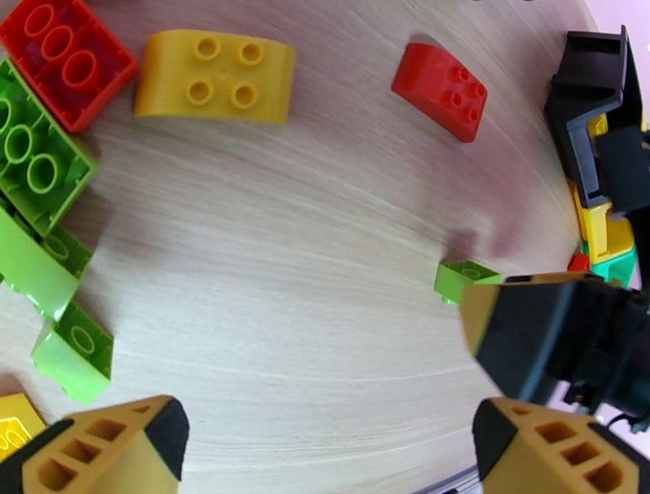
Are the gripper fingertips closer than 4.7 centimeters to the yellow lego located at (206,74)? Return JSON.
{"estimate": false}
